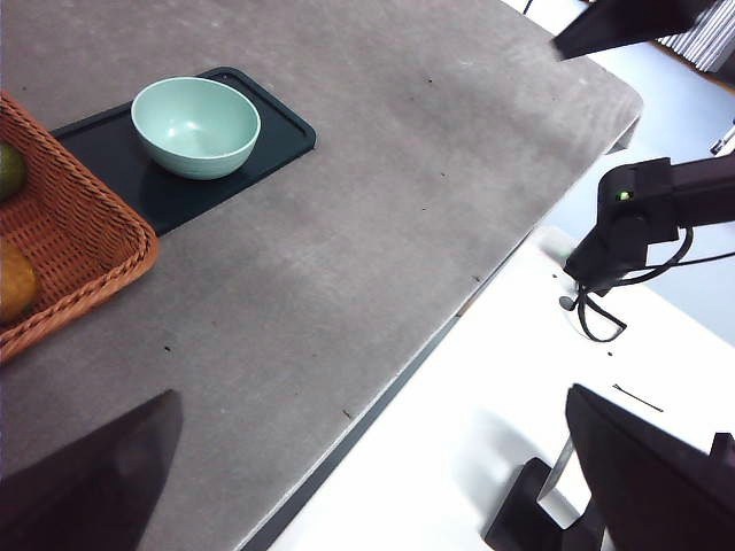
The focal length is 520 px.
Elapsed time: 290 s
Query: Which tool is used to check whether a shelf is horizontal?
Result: A spirit level
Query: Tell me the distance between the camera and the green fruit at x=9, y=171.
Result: 433 mm
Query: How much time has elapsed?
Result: The elapsed time is 290 seconds.
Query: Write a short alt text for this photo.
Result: A tilted view of a grey tabletop with a pale green bowl on a dark tray beside a woven basket, with robotic equipment at the right.
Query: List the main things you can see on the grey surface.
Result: A bowl, a dark tray, a woven basket with produce
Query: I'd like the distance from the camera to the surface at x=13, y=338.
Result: 348 mm
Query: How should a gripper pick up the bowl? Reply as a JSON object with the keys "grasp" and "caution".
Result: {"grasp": "pinch the rim with one finger inside and one outside", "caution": "close gently and keep it level while lifting"}
